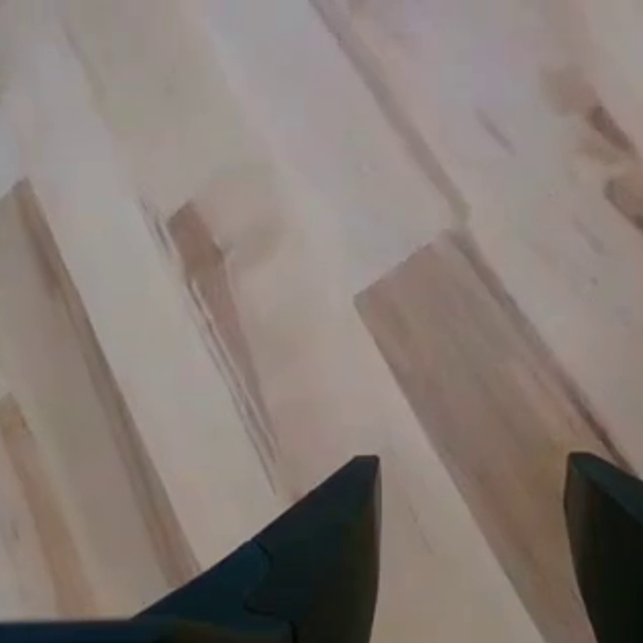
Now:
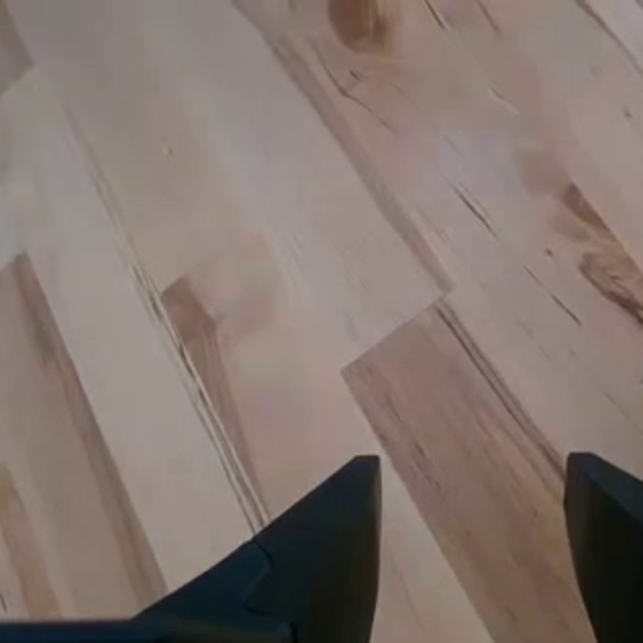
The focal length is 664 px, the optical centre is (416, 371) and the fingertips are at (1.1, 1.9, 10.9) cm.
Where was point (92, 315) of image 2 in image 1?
[97, 244]
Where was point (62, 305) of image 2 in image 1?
[65, 233]
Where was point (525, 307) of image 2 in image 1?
[544, 234]
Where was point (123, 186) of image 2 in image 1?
[125, 108]
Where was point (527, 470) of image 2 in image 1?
[543, 402]
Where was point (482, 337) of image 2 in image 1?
[499, 266]
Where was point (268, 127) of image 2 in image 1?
[276, 44]
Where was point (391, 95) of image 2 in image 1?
[405, 6]
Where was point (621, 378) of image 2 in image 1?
out of view
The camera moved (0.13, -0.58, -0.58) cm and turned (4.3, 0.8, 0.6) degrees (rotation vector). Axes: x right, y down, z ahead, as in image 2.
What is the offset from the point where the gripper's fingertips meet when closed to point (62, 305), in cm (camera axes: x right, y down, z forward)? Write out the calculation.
Same point in image 1: (65, 233)
Lens distortion: small
With the camera's turn undone = (65, 233) rotated by (-4.3, -0.8, -0.6) degrees = (56, 287)
Parallax in y = 287 - 305 = -18 px
Pixels from centre = 287 - 371 = -84 px
Depth = (focal length * move down - pixels from centre * move ahead) / parallax = (664 * (-0.58) - (-84) * (-0.58)) / (-18) = (-385.12 - 48.72) / (-18) = -433.84 / (-18) = 24.1 cm
Right of the camera: about -13.0 cm
Down from the camera: about -2.4 cm
From the fingertips = (right, down, depth) - fingertips = (-13.0, -2.4, 24.1) - (1.1, 1.9, 10.9) = (-14.1, -4.3, 13.2) cm
Between the fingers? no
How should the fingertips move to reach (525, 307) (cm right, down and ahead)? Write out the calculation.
Same point in image 1: (544, 234)
Lens distortion: small
With the camera's turn undone = (544, 234) rotated by (-4.3, -0.8, -0.6) degrees = (532, 284)
Parallax in y = 284 - 307 = -23 px
Pixels from centre = 284 - 371 = -87 px
Depth = (focal length * move down - pixels from centre * move ahead) / parallax = (664 * (-0.58) - (-87) * (-0.58)) / (-23) = (-385.12 - 50.46) / (-23) = -435.58 / (-23) = 18.9 cm
Right of the camera = (x - centre x) * depth / focal length = (525 - 416) * 18.9 / 664 = 3.1 cm
Down from the camera = (y - centre y) * depth / focal length = (307 - 371) * 18.9 / 664 = -1.8 cm
From the fingertips = (right, down, depth) - fingertips = (3.1, -1.8, 18.9) - (1.1, 1.9, 10.9) = (2.0, -3.7, 8.0) cm
Between the fingers? no
